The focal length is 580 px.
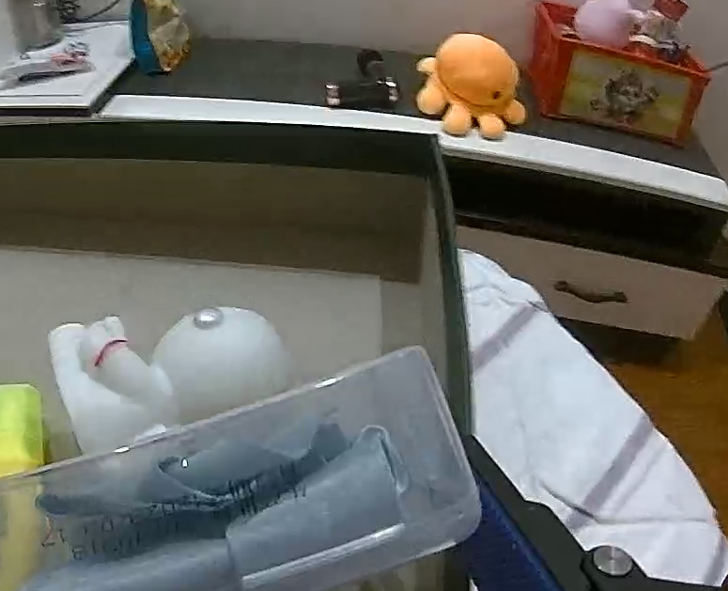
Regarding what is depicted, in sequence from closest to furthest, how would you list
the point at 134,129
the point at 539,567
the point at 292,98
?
the point at 539,567 → the point at 134,129 → the point at 292,98

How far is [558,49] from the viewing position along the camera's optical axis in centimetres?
91.1

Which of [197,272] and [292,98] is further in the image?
[292,98]

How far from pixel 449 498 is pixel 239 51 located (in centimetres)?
117.5

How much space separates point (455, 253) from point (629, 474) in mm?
105

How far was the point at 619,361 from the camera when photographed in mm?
1148

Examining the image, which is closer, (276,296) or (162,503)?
(162,503)

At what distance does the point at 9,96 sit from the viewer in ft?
2.923

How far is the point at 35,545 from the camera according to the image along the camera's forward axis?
0.077m

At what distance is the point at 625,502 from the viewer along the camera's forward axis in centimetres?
18.1

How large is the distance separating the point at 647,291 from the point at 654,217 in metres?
0.144

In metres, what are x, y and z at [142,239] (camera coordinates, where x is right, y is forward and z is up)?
(-0.097, 0.241, 0.025)

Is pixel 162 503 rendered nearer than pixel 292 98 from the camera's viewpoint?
Yes

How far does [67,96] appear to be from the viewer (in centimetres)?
88.8

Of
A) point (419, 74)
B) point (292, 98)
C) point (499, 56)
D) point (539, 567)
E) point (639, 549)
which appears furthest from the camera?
point (419, 74)

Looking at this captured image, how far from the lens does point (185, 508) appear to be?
8.5 cm

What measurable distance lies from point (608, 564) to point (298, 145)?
190 millimetres

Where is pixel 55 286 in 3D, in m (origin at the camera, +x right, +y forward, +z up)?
(-0.130, 0.222, 0.004)

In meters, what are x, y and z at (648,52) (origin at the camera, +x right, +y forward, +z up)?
(0.566, 0.930, 0.431)

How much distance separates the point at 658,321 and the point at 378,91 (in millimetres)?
715

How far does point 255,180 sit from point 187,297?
0.181ft

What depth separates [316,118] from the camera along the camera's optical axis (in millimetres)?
913

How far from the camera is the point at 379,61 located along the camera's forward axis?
41.52 inches
